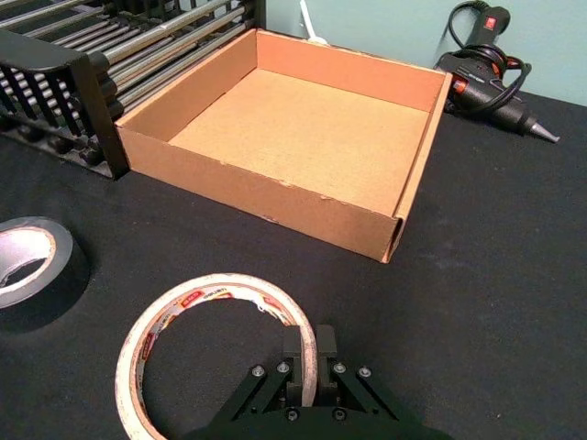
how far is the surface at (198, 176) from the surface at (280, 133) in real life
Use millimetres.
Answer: Roughly 97 millimetres
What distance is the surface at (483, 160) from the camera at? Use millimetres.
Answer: Roughly 295 millimetres
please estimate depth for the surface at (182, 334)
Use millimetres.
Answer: Roughly 185 millimetres
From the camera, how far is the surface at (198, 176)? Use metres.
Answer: Roughly 0.240 metres
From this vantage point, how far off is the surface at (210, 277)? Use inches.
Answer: Roughly 7.7 inches
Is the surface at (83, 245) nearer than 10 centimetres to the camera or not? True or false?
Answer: False
